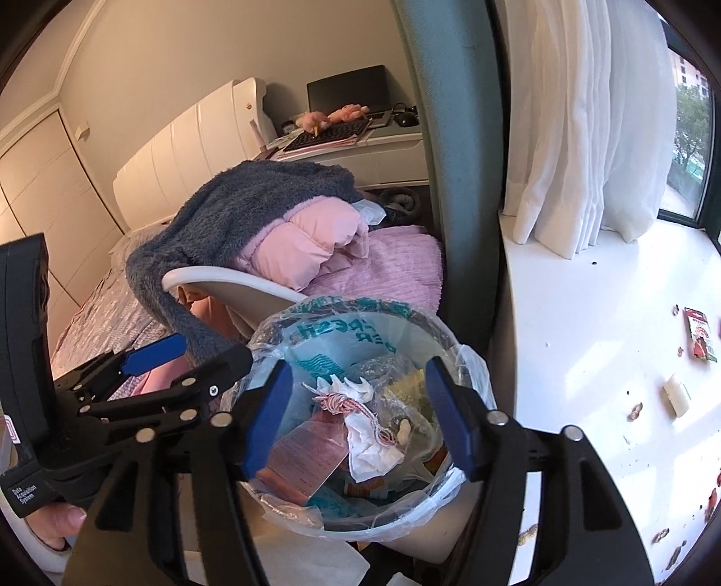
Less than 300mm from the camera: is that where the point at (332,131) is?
no

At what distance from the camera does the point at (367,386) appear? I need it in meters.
Roughly 0.327m from the viewpoint.

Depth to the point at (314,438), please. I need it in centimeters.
It's about 25.5cm away.

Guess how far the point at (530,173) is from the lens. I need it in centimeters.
It's about 38.0cm away.

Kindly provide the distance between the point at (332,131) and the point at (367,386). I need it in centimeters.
About 73.7cm apart.

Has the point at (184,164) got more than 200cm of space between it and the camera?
no

